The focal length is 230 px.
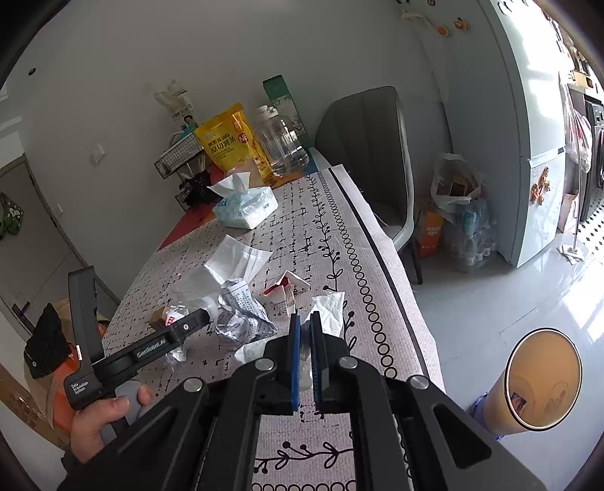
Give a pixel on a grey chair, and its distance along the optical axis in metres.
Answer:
[373,151], 0.776 metres

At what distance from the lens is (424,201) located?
1060 millimetres

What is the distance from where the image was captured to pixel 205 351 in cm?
25.4

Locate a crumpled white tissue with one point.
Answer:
[330,308]

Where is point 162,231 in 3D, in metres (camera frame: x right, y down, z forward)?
(-0.800, -0.160, 1.150)

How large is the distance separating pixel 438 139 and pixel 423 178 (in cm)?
23.6

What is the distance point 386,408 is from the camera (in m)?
0.051

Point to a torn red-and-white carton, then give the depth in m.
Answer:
[283, 287], 0.260 m

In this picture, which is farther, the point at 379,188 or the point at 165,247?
the point at 379,188

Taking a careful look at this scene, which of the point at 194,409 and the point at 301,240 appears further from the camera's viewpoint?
the point at 301,240

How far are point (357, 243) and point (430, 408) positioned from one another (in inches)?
10.01

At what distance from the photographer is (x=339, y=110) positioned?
83.1cm

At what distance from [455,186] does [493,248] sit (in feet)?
1.252

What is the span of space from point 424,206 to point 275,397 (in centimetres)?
119.6

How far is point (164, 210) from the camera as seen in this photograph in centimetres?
108.1

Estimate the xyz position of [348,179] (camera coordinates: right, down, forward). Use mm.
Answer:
(103, -175, 483)

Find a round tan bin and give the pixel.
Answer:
(540,381)

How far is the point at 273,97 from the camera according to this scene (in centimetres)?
78.0

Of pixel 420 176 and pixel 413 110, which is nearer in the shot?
pixel 413 110

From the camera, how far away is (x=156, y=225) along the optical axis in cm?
112.6

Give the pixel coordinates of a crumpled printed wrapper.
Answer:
(241, 313)

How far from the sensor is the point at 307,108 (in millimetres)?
873
